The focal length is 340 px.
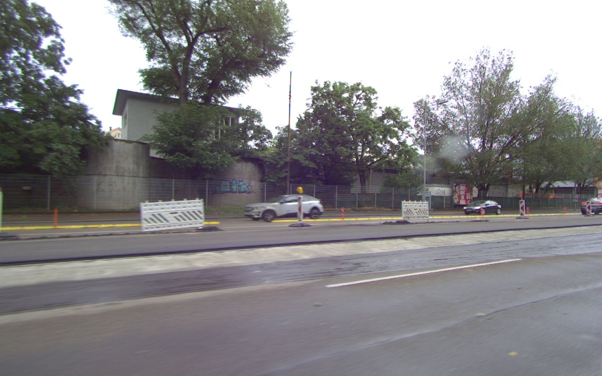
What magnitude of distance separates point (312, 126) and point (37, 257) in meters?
27.7

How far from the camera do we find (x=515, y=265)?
757 cm

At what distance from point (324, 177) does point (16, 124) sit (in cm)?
2390

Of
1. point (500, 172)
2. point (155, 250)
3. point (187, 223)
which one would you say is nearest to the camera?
point (155, 250)

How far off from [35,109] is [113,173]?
613 cm

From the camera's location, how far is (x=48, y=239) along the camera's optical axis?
8.36 m

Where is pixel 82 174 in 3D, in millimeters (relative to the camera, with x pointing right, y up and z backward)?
(-15389, 890, -23730)

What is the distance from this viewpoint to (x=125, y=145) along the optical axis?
24.4 metres

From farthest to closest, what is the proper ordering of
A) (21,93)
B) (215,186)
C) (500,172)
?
(500,172) → (215,186) → (21,93)

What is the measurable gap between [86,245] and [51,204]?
21.4 m

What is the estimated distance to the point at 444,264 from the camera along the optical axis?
7.56 metres

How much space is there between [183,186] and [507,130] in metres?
40.9

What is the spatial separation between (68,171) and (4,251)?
20.6 metres

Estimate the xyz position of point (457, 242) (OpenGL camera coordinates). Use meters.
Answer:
(4.98, -1.68, -11.07)

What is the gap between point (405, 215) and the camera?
18.5 m

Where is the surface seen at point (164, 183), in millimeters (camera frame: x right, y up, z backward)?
(-11292, 339, -28035)

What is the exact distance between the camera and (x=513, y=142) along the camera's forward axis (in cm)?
4300

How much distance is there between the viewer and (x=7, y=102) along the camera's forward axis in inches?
895

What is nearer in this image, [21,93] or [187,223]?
[187,223]

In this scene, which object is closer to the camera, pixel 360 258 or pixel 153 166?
pixel 360 258

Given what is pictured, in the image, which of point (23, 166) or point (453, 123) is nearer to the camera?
point (23, 166)

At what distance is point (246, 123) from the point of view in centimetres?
3133

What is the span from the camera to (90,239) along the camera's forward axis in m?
8.68
